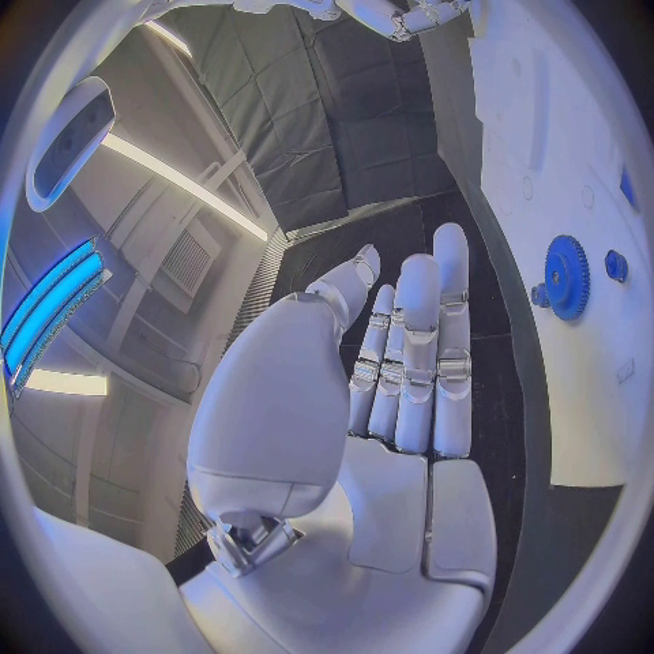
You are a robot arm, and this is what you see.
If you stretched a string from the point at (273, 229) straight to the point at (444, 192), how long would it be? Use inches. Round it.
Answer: Approx. 63 inches.
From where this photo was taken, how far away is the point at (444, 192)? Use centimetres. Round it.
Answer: Approx. 89 centimetres.
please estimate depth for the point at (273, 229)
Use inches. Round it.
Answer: Approx. 71 inches.
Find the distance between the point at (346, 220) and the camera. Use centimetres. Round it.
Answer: Approx. 119 centimetres.
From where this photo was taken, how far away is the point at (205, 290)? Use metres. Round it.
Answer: Approx. 1.46 metres.
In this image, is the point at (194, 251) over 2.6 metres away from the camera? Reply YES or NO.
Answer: NO.
